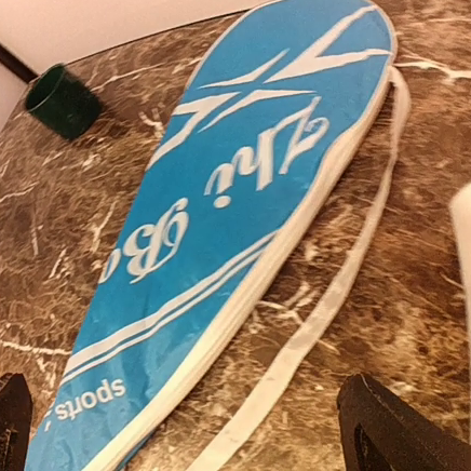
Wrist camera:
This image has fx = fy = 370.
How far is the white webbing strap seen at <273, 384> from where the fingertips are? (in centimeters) About 16.9 cm.
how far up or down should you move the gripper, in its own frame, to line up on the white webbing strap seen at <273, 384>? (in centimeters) Down 12.2 cm.
